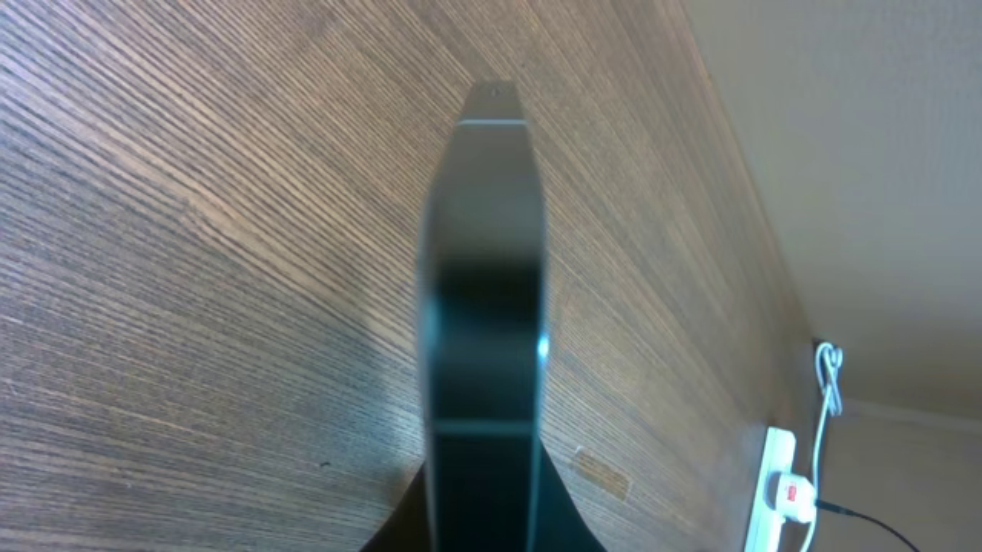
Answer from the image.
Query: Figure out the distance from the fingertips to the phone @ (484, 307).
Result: 55 mm
